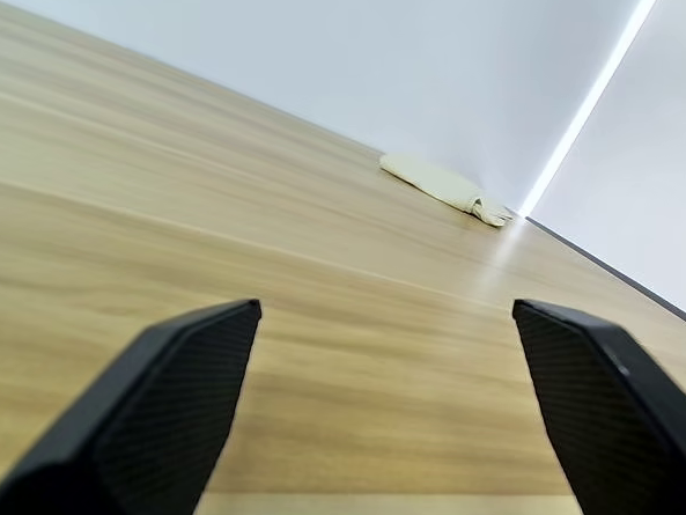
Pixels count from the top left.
Report the depth value at the surface at column 301, row 94. Tell me briefly. Close to 59.4 cm.
Report the depth value at the surface at column 329, row 409. Tell me briefly. Close to 12.2 cm.
Report the depth value at the surface at column 135, row 15. Tell me briefly. Close to 50.8 cm.
Report the depth value at the surface at column 375, row 293. Tell me briefly. Close to 20.4 cm.
Report the depth value at the surface at column 251, row 256. Tell me briefly. Close to 18.8 cm.
Report the depth value at the surface at column 182, row 402. Tell me briefly. Close to 6.2 cm.
